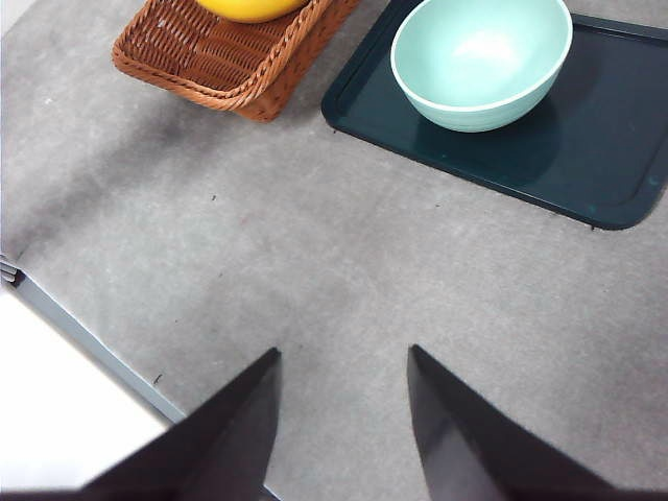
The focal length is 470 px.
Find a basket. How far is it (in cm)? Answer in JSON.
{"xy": [225, 65], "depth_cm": 47.1}
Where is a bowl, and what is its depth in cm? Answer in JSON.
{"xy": [476, 63], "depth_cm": 37.7}
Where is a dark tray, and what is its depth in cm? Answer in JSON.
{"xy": [586, 157], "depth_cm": 32.6}
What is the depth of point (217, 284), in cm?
37.9
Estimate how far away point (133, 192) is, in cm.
45.2
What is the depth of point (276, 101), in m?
0.418
